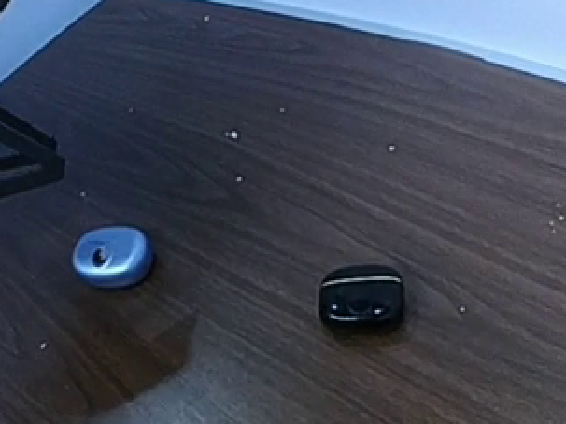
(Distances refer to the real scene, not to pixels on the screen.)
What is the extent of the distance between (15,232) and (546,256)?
1.413ft

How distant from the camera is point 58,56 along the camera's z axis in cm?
71.8

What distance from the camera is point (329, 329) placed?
39.7cm

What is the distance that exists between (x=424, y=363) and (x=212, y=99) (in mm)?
329

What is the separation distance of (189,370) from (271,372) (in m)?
0.055

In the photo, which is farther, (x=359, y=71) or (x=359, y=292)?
(x=359, y=71)

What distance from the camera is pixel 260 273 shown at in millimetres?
439

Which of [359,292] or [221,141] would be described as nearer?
[359,292]

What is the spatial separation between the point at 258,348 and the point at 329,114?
0.221 meters

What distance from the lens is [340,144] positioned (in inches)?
19.89

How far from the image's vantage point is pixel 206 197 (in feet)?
1.639

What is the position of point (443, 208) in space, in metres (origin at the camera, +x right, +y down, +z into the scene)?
(0.114, -0.003, 0.440)

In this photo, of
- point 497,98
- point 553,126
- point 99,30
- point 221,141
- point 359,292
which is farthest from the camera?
point 99,30

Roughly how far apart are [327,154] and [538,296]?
0.202m

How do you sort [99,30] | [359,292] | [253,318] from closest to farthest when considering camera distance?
[359,292] < [253,318] < [99,30]

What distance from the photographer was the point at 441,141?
19.02 inches

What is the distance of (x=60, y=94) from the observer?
65.8cm

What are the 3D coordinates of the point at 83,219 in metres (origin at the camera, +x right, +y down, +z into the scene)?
(-0.168, 0.006, 0.517)

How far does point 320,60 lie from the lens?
585 millimetres

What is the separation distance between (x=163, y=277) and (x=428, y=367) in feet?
0.660

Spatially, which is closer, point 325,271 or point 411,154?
point 325,271

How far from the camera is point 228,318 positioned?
16.53 inches

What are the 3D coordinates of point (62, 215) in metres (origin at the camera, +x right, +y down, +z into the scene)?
(-0.190, 0.003, 0.525)
